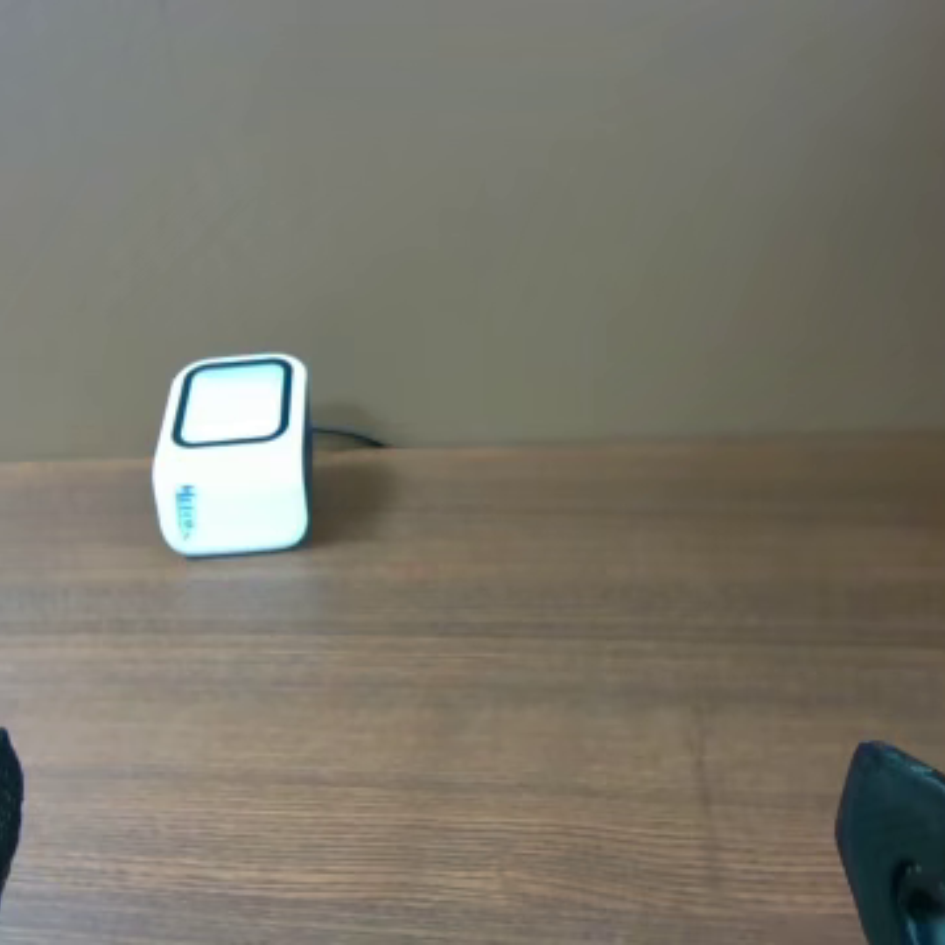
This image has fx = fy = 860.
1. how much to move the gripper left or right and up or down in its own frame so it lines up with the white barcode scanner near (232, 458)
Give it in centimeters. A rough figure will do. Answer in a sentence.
The gripper should go 12 centimetres to the left and 13 centimetres down.
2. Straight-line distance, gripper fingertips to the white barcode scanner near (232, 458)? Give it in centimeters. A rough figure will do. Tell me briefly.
43 centimetres in a straight line.
